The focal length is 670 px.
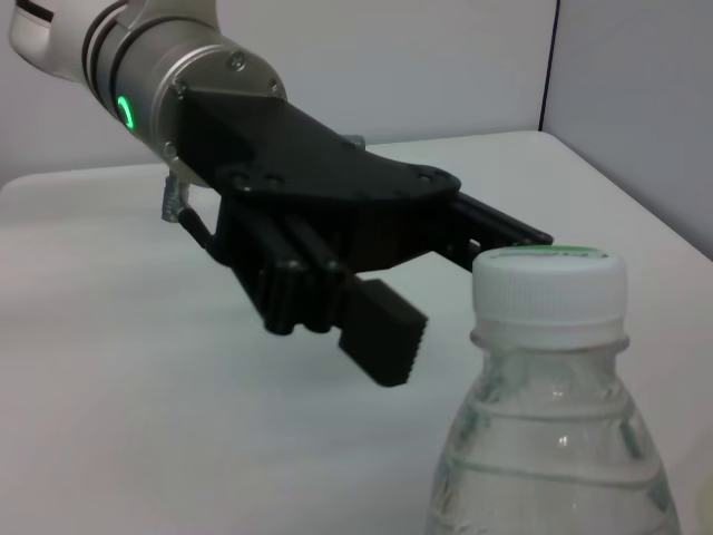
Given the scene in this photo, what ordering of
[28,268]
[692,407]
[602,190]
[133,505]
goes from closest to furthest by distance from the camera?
[133,505] < [692,407] < [28,268] < [602,190]

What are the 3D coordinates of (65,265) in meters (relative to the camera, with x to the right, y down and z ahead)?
(-0.241, -0.003, 0.548)

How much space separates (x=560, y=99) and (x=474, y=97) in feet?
0.31

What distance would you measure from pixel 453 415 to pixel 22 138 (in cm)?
53.5

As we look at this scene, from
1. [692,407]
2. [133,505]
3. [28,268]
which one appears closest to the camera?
[133,505]

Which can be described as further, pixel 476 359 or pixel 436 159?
pixel 436 159

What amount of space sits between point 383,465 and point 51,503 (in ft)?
0.58

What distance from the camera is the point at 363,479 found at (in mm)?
368

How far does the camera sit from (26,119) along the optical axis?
0.68m

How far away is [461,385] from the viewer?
1.416 ft

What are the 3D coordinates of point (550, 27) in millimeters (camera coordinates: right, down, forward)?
(204, -264, 744)

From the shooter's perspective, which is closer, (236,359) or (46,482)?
(46,482)

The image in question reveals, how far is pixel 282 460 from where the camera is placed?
1.245 ft

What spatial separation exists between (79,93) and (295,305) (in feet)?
1.94

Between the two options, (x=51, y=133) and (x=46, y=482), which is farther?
(x=51, y=133)

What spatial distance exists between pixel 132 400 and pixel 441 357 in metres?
0.20

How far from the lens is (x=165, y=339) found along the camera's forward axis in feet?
1.54

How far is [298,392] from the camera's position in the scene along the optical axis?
0.42 meters

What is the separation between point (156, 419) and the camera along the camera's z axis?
0.41 m

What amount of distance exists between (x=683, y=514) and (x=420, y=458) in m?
0.14

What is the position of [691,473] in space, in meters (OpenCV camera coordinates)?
(0.179, 0.112, 0.374)

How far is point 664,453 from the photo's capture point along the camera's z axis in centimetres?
38.6

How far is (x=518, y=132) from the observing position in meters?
0.80
